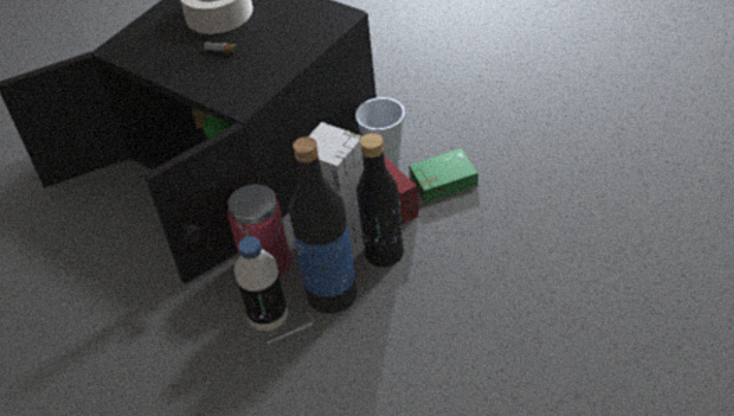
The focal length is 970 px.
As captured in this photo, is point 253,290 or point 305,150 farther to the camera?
point 253,290

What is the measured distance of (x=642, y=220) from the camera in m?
1.502

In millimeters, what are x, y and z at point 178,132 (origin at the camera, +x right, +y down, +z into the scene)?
(-336, -134, 1719)

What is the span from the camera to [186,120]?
174.1cm

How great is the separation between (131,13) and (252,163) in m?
0.762

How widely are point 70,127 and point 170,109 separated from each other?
0.636 feet

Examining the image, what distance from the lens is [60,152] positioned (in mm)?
1636

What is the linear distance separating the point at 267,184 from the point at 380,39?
509mm

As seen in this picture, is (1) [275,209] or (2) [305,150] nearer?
(2) [305,150]

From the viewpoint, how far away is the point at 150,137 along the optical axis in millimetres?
1715

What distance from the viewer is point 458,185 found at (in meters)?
1.567

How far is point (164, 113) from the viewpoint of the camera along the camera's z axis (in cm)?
172.2

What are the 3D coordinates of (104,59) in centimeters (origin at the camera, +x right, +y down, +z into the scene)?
(-41.8, -23.8, 153.0)

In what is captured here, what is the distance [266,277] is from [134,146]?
486 millimetres

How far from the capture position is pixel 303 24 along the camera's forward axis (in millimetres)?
1542

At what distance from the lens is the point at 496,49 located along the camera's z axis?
5.983 feet
